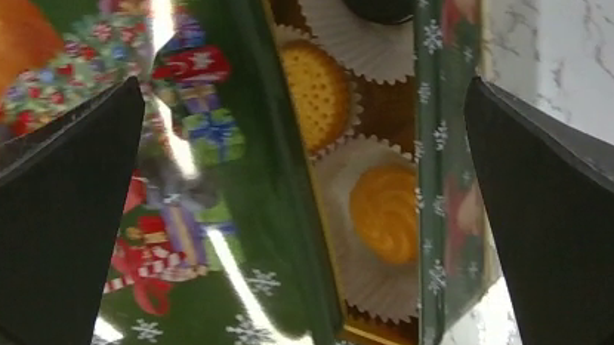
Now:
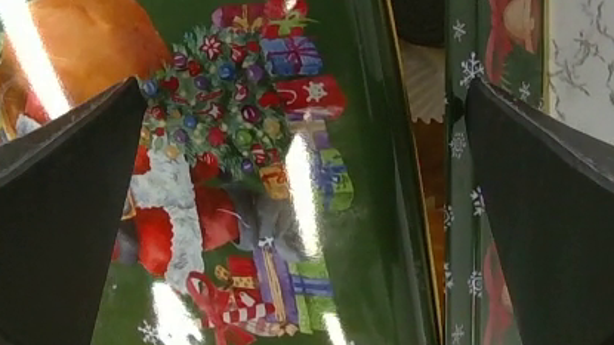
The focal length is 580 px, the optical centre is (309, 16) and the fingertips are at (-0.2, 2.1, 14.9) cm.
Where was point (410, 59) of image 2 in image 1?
[367, 35]
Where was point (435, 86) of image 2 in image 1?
[395, 55]
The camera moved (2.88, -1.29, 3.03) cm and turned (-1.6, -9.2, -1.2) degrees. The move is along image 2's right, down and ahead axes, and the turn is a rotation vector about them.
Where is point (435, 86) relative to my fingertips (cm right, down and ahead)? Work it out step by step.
Same point in image 1: (395, 55)
Lens distortion: small
Without the rotation = (395, 55) rotated by (1.6, 9.2, 1.2) degrees = (492, 43)
Parallax in x = 492 − 435 = 57 px
Pixels from centre = 492 − 309 = 183 px
Depth = (focal length × move right − pixels from centre × move ahead) / parallax = (580 × 2.88 − 183 × 3.03) / 57 = (1670.4 − 554.49) / 57 = 1115.91 / 57 = 19.6 cm
Right of the camera = (x − centre x) × depth / focal length = (435 − 309) × 19.6 / 580 = 4.3 cm
Down from the camera = (y − centre y) × depth / focal length = (86 − 16) × 19.6 / 580 = 2.4 cm
Offset = (right, down, depth) − fingertips = (4.3, 2.4, 19.6) − (-0.2, 2.1, 14.9) = (4.5, 0.3, 4.7) cm
If I closed now, would that point be between the fingertips? no
